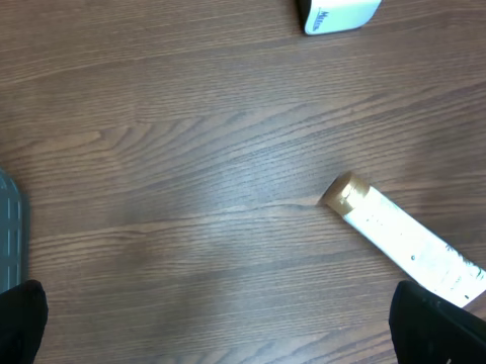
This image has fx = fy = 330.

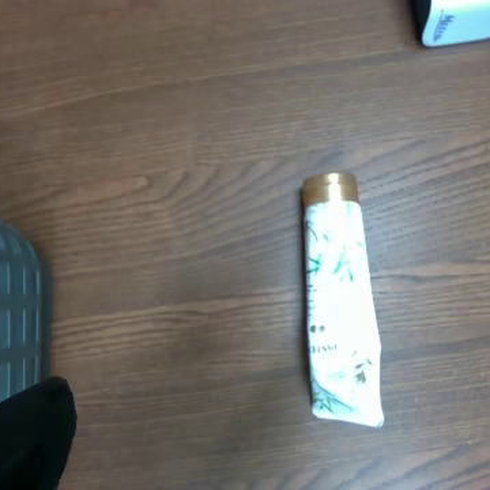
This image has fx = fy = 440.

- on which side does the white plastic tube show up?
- right
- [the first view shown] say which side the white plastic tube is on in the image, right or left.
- right
